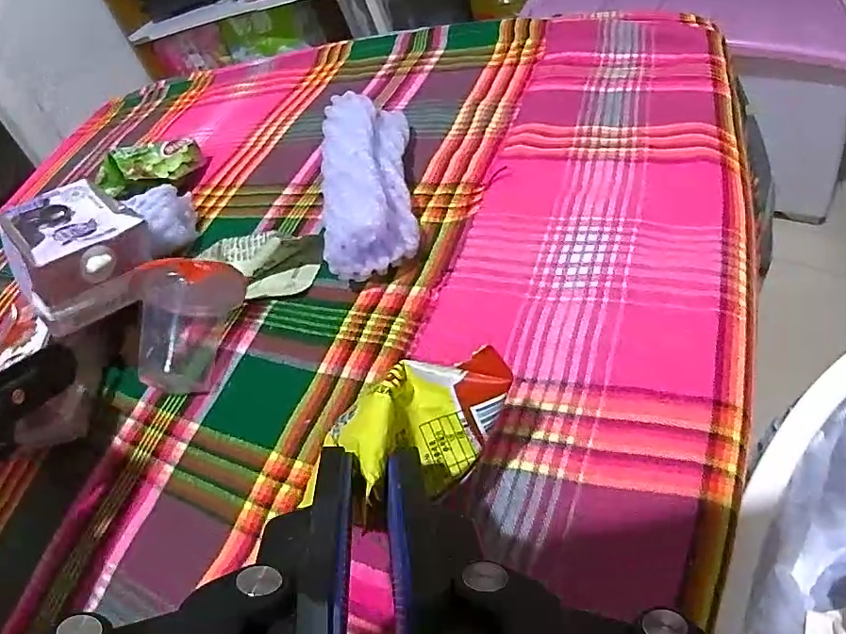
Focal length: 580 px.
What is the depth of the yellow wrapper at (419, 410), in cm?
13.5
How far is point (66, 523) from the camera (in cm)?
19.4
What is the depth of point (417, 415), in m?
0.13
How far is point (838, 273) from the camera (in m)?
0.65
